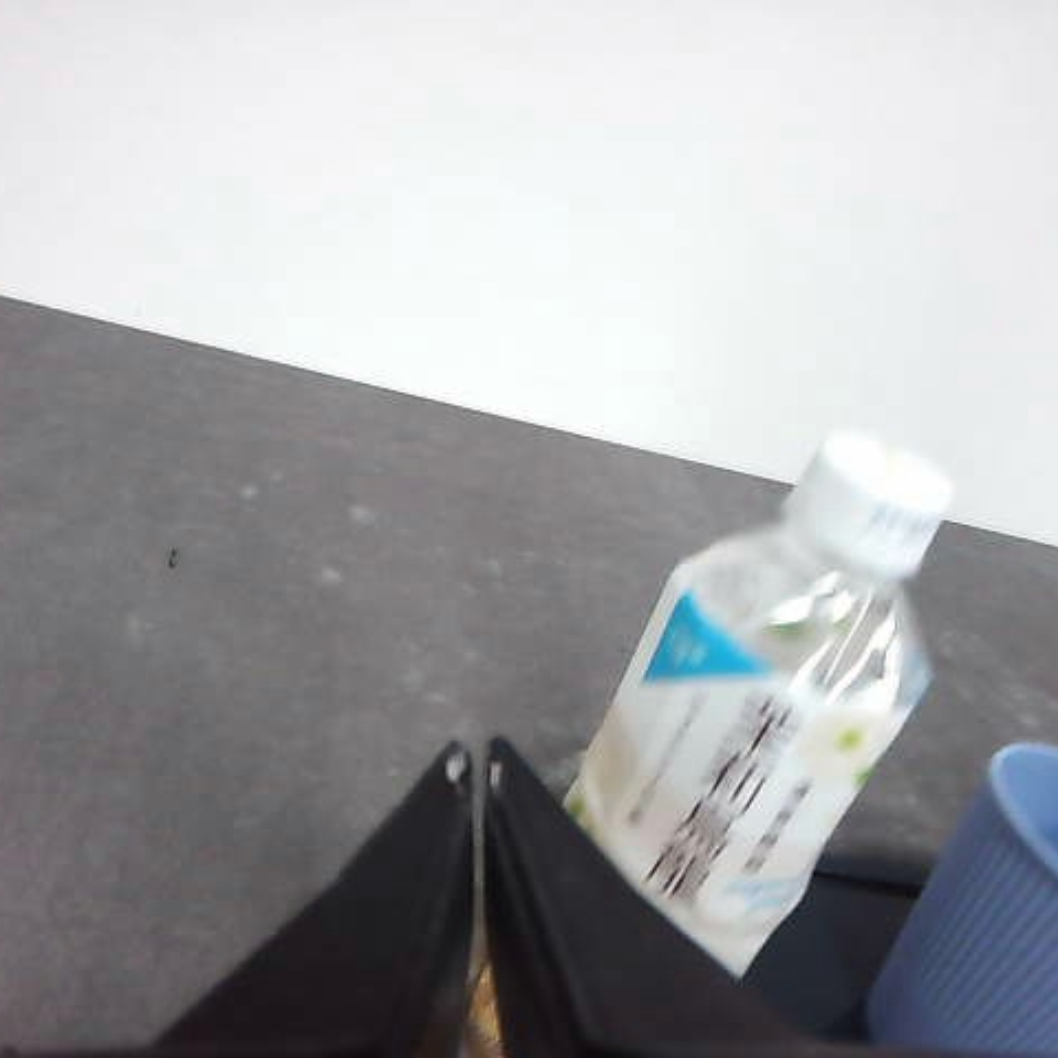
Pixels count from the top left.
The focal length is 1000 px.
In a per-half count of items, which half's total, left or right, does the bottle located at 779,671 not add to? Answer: Left.
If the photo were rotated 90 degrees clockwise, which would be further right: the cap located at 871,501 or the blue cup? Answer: The cap.
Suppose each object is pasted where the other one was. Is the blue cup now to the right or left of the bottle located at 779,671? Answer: Left.
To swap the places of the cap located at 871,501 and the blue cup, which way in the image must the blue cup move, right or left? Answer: Left.
